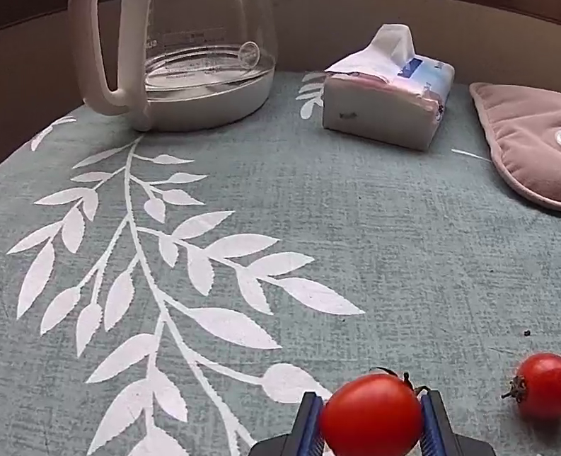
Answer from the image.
Which object lies further away from the lens, pixel [29, 343] or pixel [54, 1]? Answer: pixel [54, 1]
which of pixel [526, 120] and pixel [530, 436] does the camera see from farther away Answer: pixel [526, 120]
Compute the depth of pixel [312, 209] in camera coordinates. Answer: approx. 259 millimeters
Tell me the distance from the viewpoint to pixel [309, 283]. Answer: approx. 213 millimeters
